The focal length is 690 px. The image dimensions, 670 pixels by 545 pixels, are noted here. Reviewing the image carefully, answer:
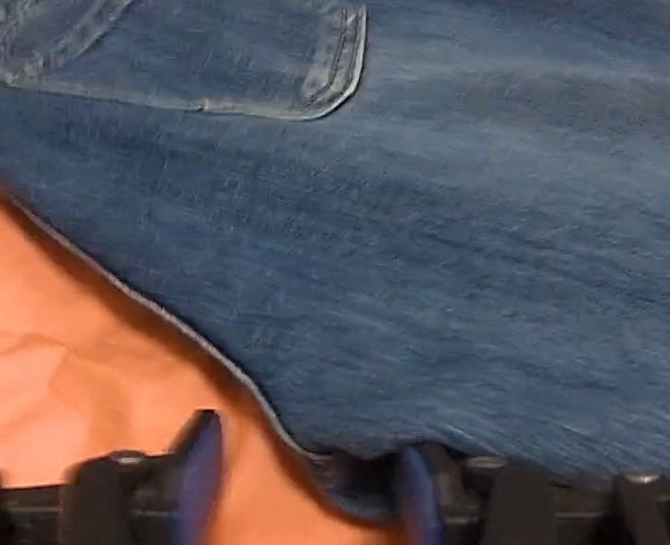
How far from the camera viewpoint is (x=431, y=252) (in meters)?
0.194

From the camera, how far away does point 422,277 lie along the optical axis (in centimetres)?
19.7

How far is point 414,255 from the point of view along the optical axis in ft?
0.636

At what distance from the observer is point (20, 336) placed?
0.198 metres

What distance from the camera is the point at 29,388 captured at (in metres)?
0.185

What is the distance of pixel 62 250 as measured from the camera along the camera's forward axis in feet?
0.729
